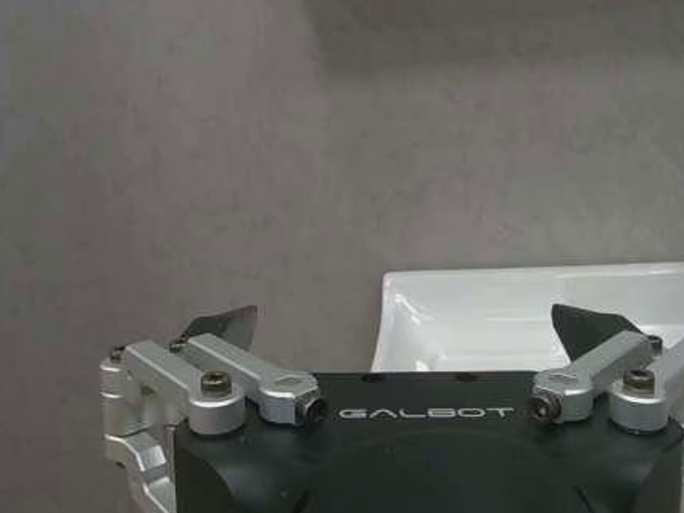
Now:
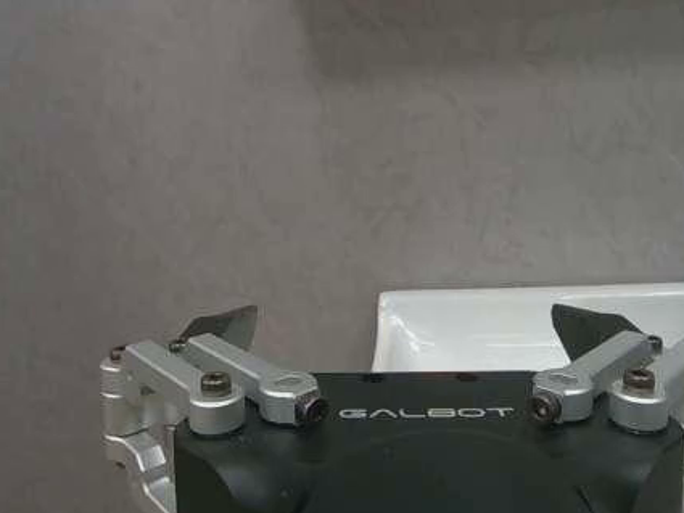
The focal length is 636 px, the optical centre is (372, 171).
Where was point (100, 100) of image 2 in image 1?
[123, 96]
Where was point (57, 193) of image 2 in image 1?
[81, 184]
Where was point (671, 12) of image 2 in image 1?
[650, 13]
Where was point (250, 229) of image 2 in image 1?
[262, 216]
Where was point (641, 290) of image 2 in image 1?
[625, 270]
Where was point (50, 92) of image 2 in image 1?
[76, 89]
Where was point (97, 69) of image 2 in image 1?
[120, 68]
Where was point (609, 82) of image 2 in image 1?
[594, 78]
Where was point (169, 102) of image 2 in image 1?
[188, 97]
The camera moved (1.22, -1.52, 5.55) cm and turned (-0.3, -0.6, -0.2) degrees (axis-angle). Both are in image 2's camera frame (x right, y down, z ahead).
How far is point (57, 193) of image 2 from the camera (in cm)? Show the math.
Match in image 1: (81, 184)
Lens distortion: small
Corrected for the turn = (81, 184) rotated by (0.3, 0.6, 0.2) degrees = (89, 180)
Parallax in x = 89 − 57 = 32 px
Pixels from centre = 89 − 372 = -283 px
Depth = (focal length × move right − pixels from centre × move ahead) ÷ parallax = (636 × 1.22 − (-283) × 5.55) ÷ 32 = (775.92 − (-1570.65)) ÷ 32 = 2346.57 ÷ 32 = 73.3 cm
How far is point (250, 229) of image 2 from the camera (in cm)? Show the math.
Match in image 1: (262, 216)
Lens distortion: small
Corrected for the turn = (262, 216) rotated by (0.3, 0.6, 0.2) degrees = (269, 212)
Parallax in x = 269 − 250 = 19 px
Pixels from centre = 269 − 372 = -103 px
Depth = (focal length × move right − pixels from centre × move ahead) ÷ parallax = (636 × 1.22 − (-103) × 5.55) ÷ 19 = (775.92 − (-571.65)) ÷ 19 = 1347.57 ÷ 19 = 70.9 cm
